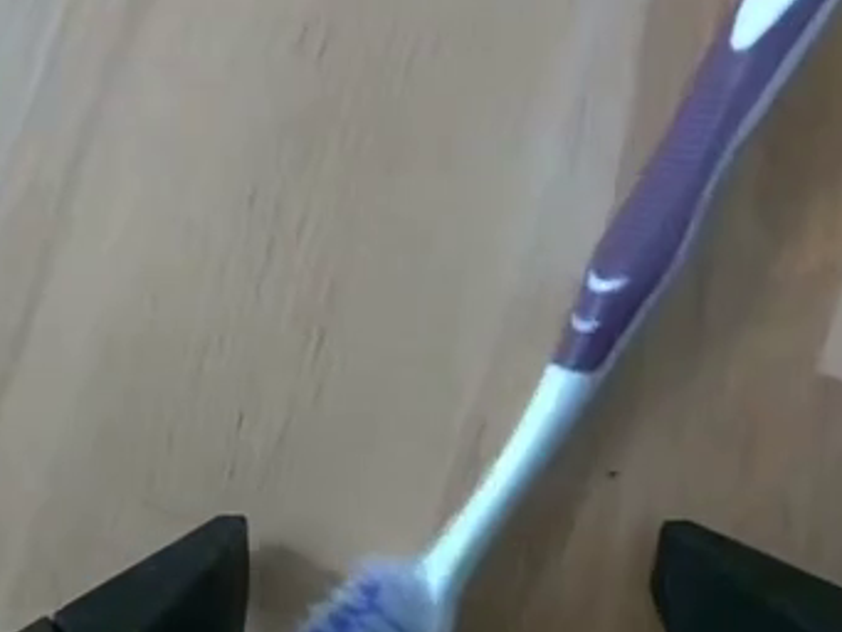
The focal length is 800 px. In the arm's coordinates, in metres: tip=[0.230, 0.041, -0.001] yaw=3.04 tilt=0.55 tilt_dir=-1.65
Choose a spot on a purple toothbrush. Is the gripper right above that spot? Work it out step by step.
Purple toothbrush: pixel (579, 349)
Going straight down, the gripper lands at: (456, 567)
Offset right in the image ≈ 0.016 m
Offset up in the image ≈ 0.027 m
Image right, in the arm's axes = (cos(yaw), sin(yaw)) = (cos(3.04), sin(3.04)) = (-0.995, 0.101)
Image up, in the arm's axes = (-sin(yaw), cos(yaw)) = (-0.101, -0.995)
Move = offset right · image right + offset up · image up = 0.016 · (-0.995, 0.101) + 0.027 · (-0.101, -0.995) = (-0.019, -0.025) m
New position = tip + move = (0.230, 0.041) + (-0.019, -0.025) = (0.211, 0.016) m
Distance to move = √((-0.019)² + (-0.025)²) = 0.031 m
Lined up (within 0.02 m)? 0.031 ≥ 0.02, so no
